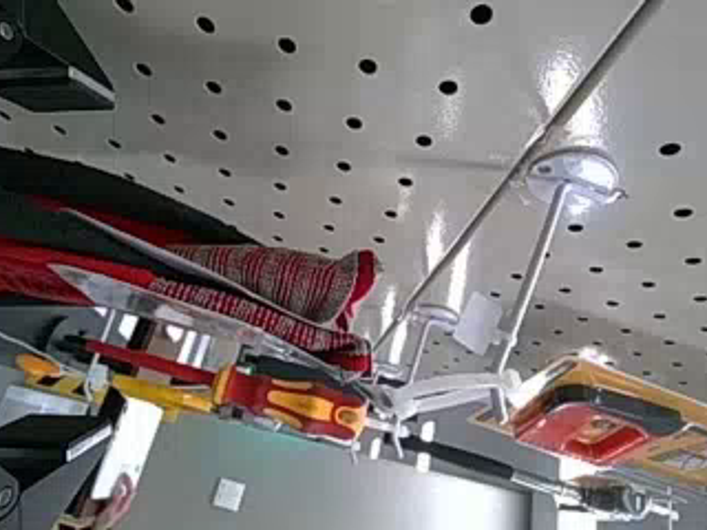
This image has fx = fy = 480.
Q1. how far the surface at column 522, row 365 from the surface at column 683, row 120
A1. roughly 27.7 centimeters

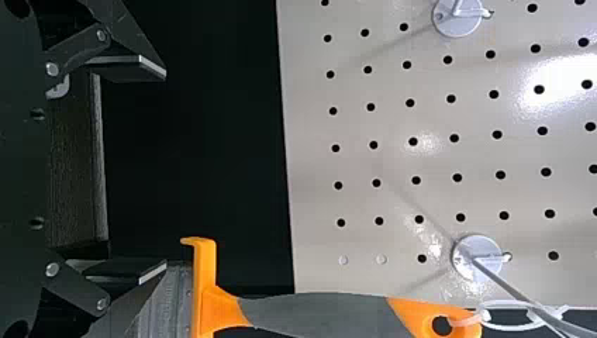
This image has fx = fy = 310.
Q2. how far the surface at column 278, row 259 from the surface at column 347, row 251
A2. roughly 7.0 centimeters

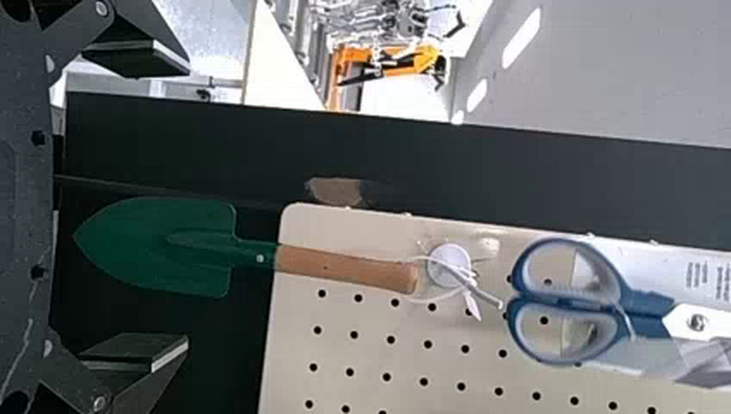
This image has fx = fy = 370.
Q3. how far the surface at column 556, row 323 from the surface at column 293, row 325
A3. roughly 16.7 centimeters

